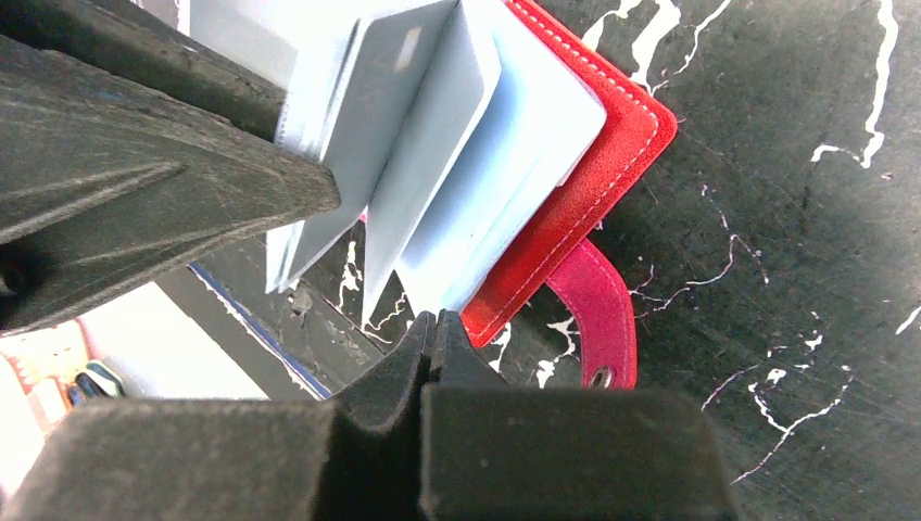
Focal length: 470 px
**Question:** Relative to where the hand is now, is the red card holder located at (551, 255) left or right? Reply in plain English.
**Answer:** That's right.

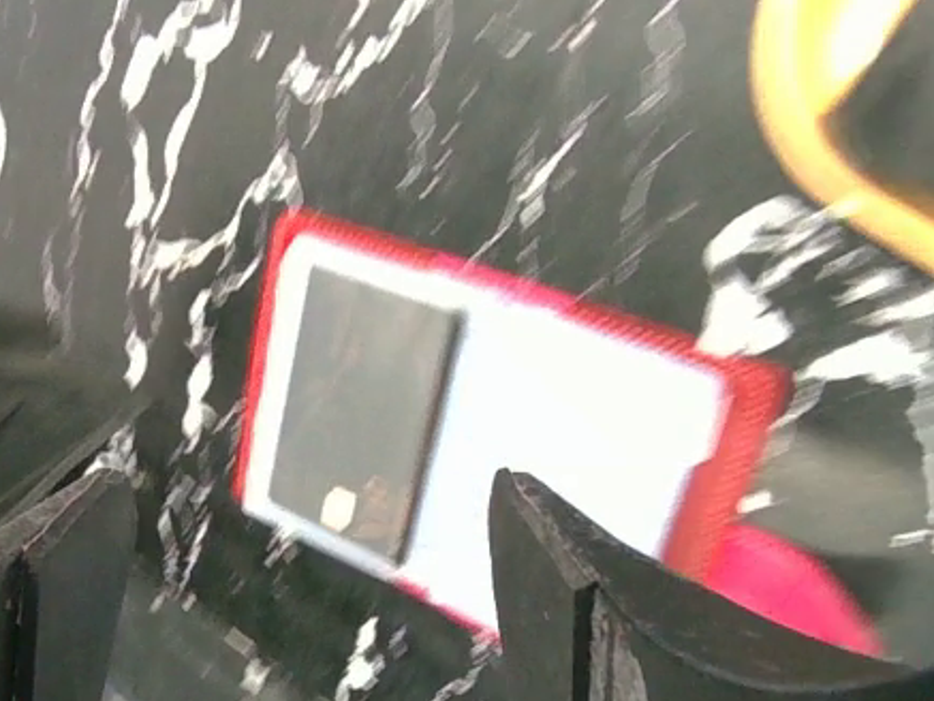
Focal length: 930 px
**Question:** Relative to where the hand is now, is the black VIP credit card located at (375, 338) left or right? Reply in plain English.
**Answer:** That's right.

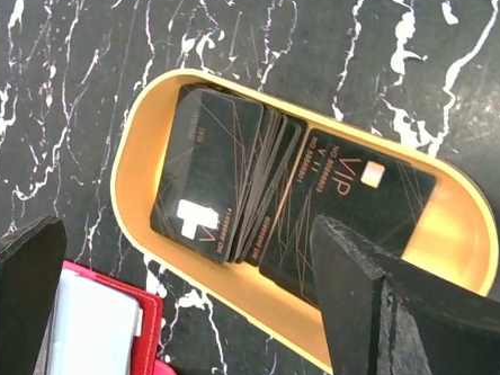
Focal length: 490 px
**Question:** Relative to where the hand is now, is the tray located at (453, 244) left or right? Reply in plain English.
**Answer:** That's right.

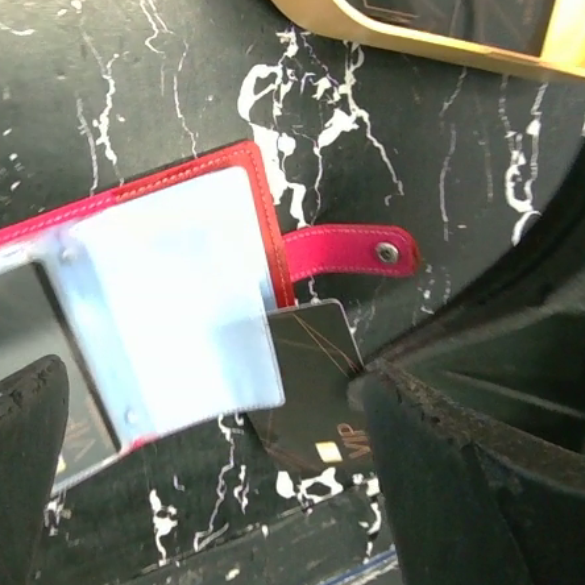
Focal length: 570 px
**Question:** Relative to where the hand is now, is the black card located at (312, 435) left or right? Reply in plain English.
**Answer:** That's right.

